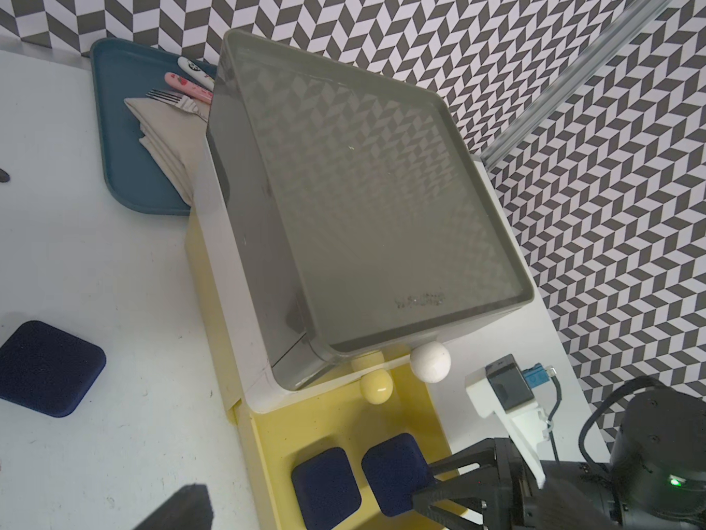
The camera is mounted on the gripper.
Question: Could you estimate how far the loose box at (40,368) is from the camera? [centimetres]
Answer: Around 26 cm.

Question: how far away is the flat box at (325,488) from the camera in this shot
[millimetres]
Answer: Approximately 319 mm.

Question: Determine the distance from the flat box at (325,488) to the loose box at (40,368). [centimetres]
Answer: They're about 25 cm apart.

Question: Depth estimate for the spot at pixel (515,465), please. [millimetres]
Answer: Close to 267 mm.

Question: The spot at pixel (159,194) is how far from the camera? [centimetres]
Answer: Roughly 38 cm.

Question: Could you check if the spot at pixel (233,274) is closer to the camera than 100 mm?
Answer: no

